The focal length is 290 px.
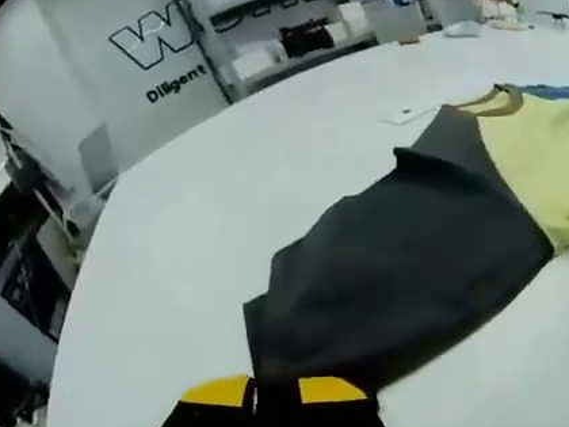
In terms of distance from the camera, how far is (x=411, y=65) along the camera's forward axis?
1.679 feet

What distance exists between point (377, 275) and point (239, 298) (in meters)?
0.092

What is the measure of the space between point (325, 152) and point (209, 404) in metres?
0.273

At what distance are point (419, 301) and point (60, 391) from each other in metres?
0.297

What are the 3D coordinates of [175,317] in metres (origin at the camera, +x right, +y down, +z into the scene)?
(-0.080, 0.075, 0.191)

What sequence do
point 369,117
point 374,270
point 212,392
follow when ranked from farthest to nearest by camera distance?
point 369,117 > point 374,270 > point 212,392

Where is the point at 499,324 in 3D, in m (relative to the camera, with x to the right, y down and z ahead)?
(0.104, 0.049, 0.102)

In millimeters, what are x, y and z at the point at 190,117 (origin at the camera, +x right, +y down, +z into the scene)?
(-775, -823, 2237)

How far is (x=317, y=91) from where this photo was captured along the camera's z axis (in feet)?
1.806

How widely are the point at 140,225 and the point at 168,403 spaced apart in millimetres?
279

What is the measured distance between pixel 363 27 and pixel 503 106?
2198 mm

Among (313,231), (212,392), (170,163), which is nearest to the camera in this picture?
(212,392)

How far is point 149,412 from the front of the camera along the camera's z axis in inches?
5.13

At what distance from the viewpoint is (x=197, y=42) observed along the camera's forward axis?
6.612ft

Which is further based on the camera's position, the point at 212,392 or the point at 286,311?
the point at 286,311

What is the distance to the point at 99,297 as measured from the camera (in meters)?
0.258

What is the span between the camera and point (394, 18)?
1729 millimetres

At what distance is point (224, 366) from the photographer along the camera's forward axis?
14.4cm

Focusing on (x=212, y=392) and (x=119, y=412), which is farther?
(x=119, y=412)

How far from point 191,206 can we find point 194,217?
3.1cm

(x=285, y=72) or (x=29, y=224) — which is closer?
(x=29, y=224)

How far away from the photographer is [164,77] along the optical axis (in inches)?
80.03

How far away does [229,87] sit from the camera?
2.139m
